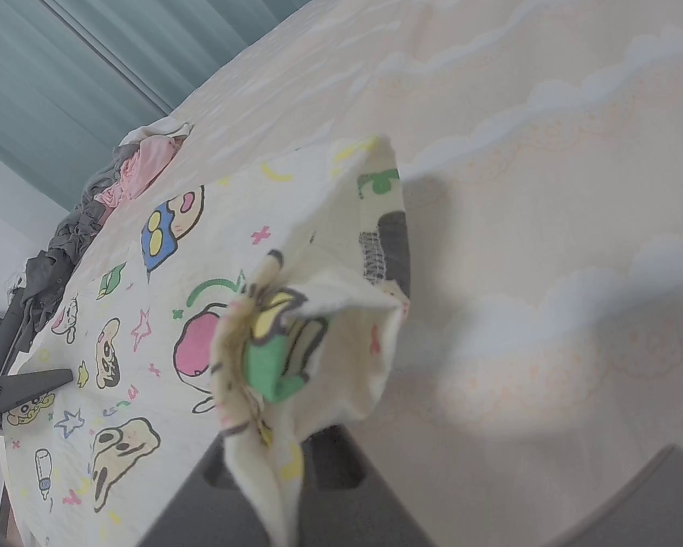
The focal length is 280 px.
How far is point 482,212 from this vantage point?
9.5 cm

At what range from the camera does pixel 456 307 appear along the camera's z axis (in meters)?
0.087

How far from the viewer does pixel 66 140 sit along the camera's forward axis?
1182 mm

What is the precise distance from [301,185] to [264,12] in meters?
1.423

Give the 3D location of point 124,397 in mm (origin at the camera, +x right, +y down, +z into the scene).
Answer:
(-103, 66, 108)

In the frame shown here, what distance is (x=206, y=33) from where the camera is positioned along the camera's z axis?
3.026 feet

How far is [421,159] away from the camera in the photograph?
0.119 meters

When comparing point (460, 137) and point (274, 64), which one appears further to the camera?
point (274, 64)

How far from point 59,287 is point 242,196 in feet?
2.437

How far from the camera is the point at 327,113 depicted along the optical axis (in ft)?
0.592

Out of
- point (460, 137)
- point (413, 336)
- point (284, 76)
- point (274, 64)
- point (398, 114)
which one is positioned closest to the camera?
point (413, 336)

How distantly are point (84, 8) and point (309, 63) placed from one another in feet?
5.278

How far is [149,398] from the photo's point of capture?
97mm

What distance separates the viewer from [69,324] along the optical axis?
0.500ft

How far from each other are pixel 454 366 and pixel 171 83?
5.568 ft

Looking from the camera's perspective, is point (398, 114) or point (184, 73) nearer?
point (398, 114)

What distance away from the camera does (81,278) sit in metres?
0.403

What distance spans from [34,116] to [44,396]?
2.248m

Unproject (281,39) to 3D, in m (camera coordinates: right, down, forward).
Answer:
(-0.114, -0.540, 0.509)

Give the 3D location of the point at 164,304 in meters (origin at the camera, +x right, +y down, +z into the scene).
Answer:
(-0.068, 0.014, 0.096)

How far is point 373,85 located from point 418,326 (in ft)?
0.497

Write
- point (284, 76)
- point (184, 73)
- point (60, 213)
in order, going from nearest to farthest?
point (284, 76) → point (184, 73) → point (60, 213)
